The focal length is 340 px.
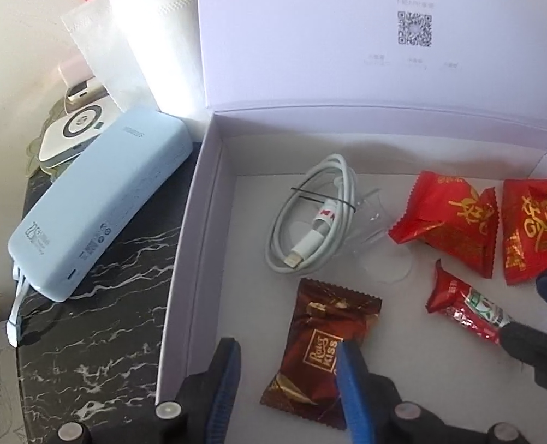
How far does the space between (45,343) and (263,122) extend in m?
0.20

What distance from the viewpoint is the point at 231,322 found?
0.17 m

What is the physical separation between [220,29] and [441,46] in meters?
0.12

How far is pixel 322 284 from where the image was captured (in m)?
0.15

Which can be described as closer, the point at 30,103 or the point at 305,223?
the point at 305,223

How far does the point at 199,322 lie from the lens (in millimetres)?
143

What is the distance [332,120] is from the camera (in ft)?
0.58

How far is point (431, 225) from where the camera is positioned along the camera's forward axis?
157mm

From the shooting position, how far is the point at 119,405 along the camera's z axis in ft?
0.50

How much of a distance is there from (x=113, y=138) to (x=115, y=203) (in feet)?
0.20

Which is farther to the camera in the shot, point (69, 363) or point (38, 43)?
point (38, 43)

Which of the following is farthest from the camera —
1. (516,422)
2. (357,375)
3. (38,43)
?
(38,43)

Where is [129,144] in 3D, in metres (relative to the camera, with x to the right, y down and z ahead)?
(-0.102, -0.056, 0.218)

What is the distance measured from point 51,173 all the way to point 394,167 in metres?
0.29

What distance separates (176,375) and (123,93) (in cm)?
22.3

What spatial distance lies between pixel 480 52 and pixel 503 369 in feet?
0.58

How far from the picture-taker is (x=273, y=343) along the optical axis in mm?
161

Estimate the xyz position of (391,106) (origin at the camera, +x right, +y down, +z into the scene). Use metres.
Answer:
(0.063, -0.064, 0.167)

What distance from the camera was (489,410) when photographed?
0.415 ft

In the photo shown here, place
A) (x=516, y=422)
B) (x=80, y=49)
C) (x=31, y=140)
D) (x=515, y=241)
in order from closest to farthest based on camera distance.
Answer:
(x=516, y=422)
(x=515, y=241)
(x=80, y=49)
(x=31, y=140)

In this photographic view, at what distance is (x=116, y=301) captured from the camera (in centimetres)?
18.7

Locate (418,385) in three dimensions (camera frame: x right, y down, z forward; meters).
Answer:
(0.072, 0.080, 0.141)

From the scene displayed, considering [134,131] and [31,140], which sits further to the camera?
[31,140]
